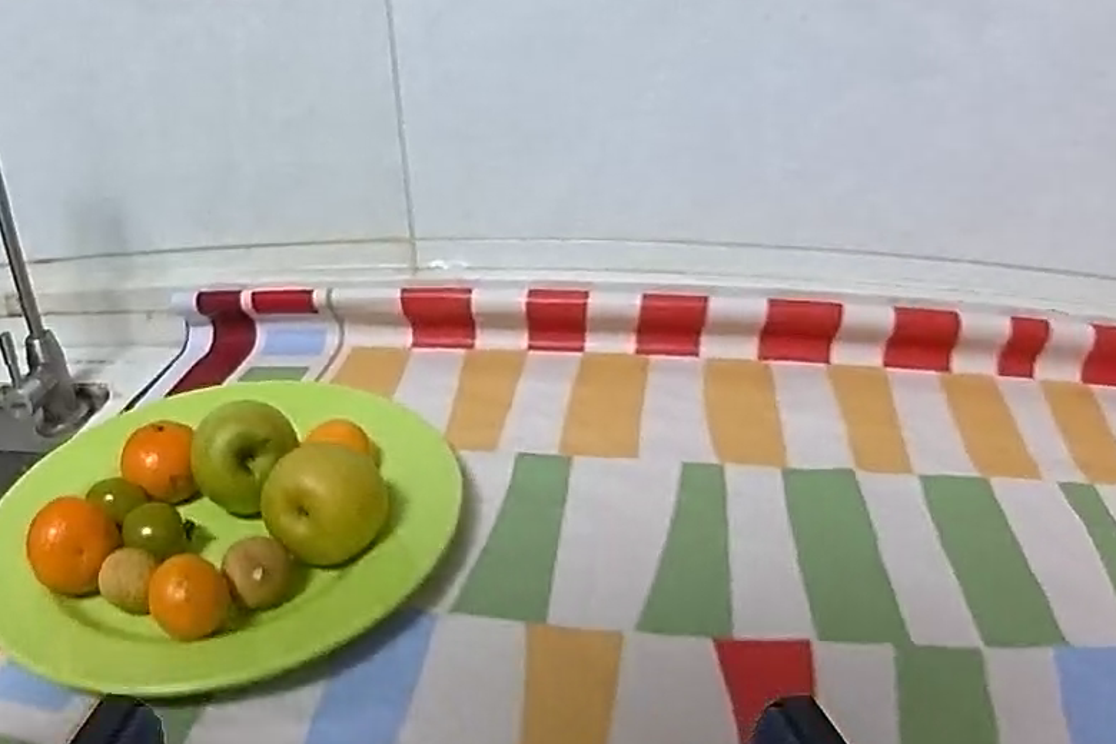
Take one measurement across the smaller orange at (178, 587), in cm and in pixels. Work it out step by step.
True size ~ 3.2 cm
Opposite edges: (157, 566), (218, 627)
Size in the image = sqrt((218 - 157)**2 + (627 - 566)**2) = 86 px
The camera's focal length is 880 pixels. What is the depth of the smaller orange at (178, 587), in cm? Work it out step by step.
Depth = focal length * true size / size in the image = 880 * 3.2 / 86 = 32.7 cm
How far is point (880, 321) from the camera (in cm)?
45.4
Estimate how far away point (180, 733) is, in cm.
28.8
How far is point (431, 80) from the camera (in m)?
0.463
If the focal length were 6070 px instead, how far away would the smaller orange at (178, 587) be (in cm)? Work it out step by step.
Depth = focal length * true size / size in the image = 6070 * 3.2 / 86 = 225.9 cm
